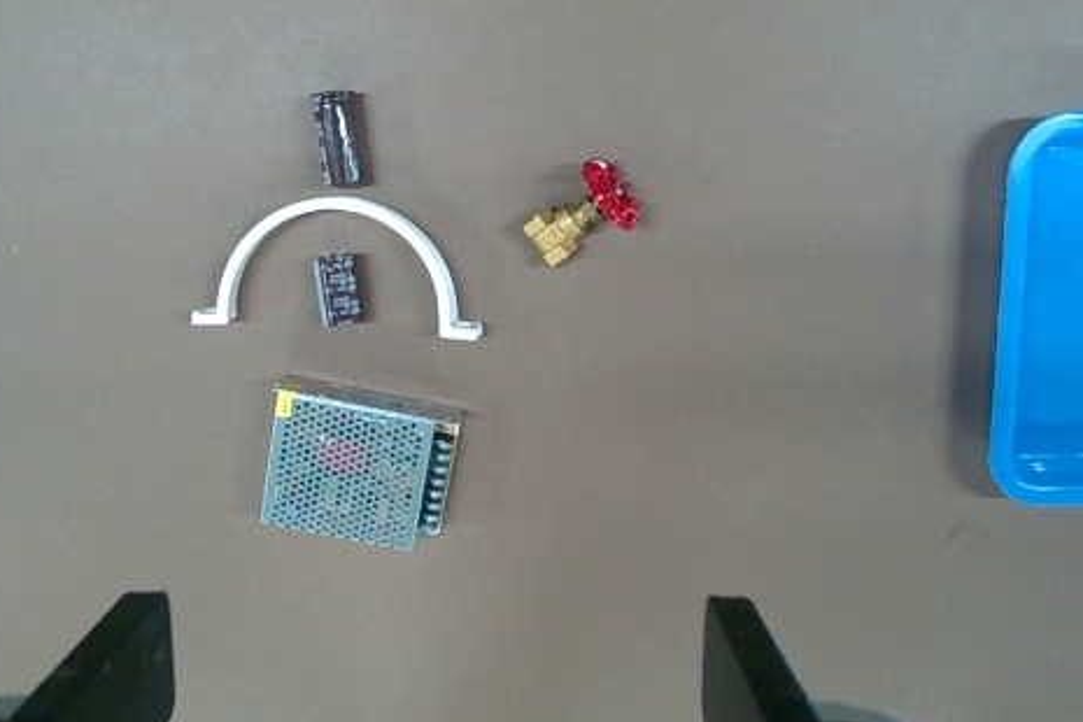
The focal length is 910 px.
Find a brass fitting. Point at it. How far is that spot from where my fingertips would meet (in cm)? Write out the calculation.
Where the fingertips would meet: pixel (437, 647), depth ≈ 16.4 cm
Brass fitting: pixel (557, 231), depth ≈ 59.9 cm
Forward = object depth − fingertip depth = 59.9 − 16.4 = 43.5 cm
Right of the fingertips ≈ 5.2 cm
Down from the fingertips ≈ -11.1 cm
Distance = √(forward² + right² + down²) = √(43.5² + 5.2² + (-11.1)²) = 45.2 cm
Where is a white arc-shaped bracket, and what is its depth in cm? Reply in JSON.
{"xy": [457, 329], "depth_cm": 61.5}
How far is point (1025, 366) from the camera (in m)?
0.622
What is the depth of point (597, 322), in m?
0.633
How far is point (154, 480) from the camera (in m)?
0.670
